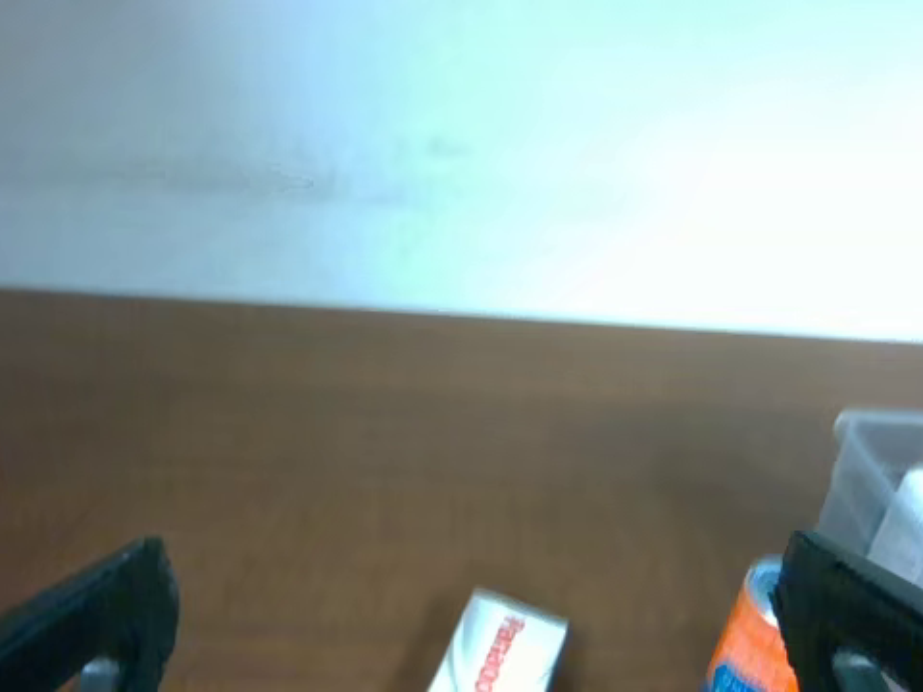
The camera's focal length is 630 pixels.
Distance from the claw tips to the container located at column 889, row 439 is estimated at 348 millimetres.
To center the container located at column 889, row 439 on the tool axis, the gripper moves 232 millimetres to the right and 131 millimetres down.
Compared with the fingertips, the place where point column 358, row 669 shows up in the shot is lower.
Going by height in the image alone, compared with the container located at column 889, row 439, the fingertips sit lower.
